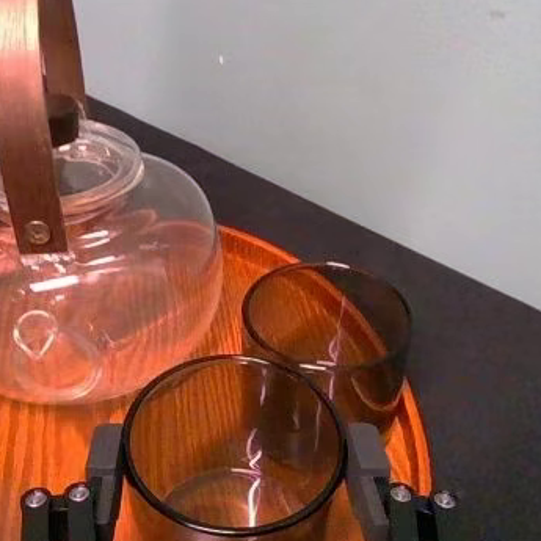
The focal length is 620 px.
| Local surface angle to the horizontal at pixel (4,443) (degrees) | 0 degrees |
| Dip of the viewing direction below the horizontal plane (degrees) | 35 degrees |
